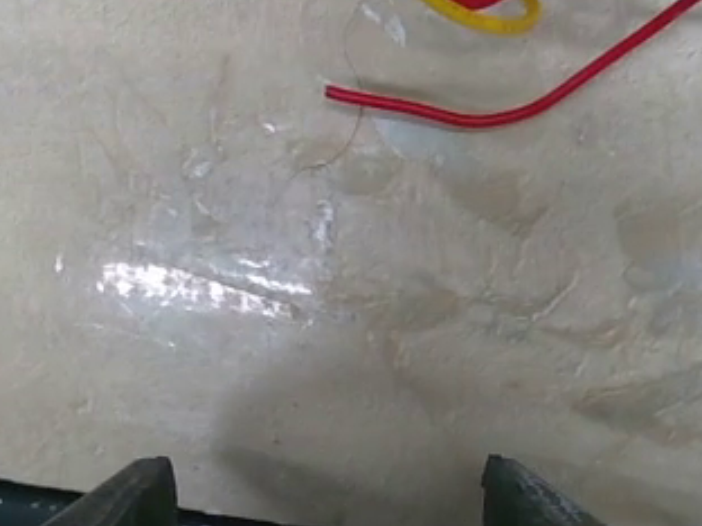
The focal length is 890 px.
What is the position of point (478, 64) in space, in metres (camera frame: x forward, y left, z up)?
(0.144, -0.020, 0.031)

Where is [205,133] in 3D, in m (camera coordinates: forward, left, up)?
(0.154, 0.025, 0.022)

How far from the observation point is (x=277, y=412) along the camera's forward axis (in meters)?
0.16

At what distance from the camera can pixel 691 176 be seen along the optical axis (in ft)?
0.46

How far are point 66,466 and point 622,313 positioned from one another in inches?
4.24

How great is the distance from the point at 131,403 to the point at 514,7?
0.10 metres

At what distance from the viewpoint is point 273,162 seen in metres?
0.15

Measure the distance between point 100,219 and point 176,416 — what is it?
39mm

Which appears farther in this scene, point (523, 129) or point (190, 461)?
point (190, 461)

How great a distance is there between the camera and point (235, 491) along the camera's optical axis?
0.16 m

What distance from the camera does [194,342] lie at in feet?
0.53

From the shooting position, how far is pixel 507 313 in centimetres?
14.8

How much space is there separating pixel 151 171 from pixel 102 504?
0.06 metres

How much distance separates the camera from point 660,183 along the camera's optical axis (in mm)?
140

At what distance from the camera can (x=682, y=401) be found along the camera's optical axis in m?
0.14

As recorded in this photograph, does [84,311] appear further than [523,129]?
Yes

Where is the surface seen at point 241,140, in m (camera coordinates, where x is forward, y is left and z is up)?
(0.153, 0.019, 0.020)

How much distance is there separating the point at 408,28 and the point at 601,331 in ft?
0.19

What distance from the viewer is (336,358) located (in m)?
0.15
